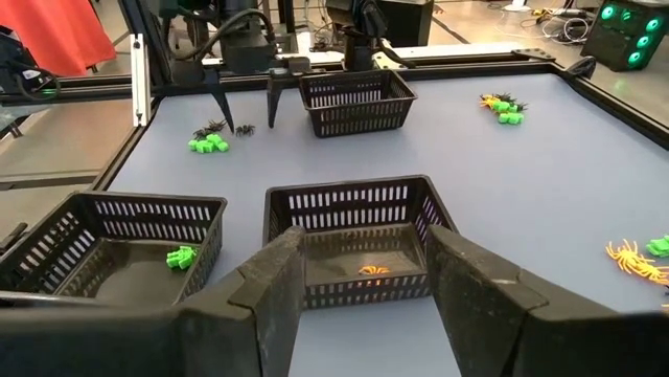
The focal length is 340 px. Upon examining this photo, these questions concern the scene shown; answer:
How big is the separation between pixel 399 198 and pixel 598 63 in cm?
366.9

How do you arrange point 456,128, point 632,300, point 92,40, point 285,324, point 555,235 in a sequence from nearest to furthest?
point 285,324 < point 632,300 < point 555,235 < point 456,128 < point 92,40

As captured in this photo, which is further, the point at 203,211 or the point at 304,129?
the point at 304,129

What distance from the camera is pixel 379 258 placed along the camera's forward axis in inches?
12.44

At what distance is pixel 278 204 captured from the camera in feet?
1.050

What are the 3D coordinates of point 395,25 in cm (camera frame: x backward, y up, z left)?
(-245.9, 117.8, -45.0)

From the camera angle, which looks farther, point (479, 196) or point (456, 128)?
point (456, 128)

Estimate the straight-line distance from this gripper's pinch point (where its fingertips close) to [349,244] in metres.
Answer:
0.224

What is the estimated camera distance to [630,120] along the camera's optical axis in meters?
0.490

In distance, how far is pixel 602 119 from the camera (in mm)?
507

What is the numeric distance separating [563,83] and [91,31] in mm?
3291

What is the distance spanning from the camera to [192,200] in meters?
0.304

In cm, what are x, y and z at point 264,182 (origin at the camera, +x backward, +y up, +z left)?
(-41.1, 0.7, 8.2)

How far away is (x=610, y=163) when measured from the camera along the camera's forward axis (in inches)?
16.62

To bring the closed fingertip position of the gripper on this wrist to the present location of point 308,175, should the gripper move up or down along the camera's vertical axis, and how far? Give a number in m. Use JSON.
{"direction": "up", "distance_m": 0.035}

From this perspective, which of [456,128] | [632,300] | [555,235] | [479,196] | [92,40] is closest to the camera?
[632,300]

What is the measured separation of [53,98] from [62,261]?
0.453 meters

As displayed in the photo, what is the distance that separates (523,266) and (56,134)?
2.582m

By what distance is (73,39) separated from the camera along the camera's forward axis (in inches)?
99.30

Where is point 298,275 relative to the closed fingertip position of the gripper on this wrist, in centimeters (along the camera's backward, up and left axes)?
(2.0, -0.4, 2.0)

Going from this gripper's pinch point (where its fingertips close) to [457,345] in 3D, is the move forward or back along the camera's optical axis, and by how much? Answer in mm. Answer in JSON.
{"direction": "back", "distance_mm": 23}

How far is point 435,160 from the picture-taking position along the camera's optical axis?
436mm

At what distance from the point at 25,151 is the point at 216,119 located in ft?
6.846

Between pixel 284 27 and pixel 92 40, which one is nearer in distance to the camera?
pixel 92 40

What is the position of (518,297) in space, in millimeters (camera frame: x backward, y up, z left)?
(-63, -20, -34)

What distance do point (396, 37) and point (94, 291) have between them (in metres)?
2.589

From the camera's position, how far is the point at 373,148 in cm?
46.3
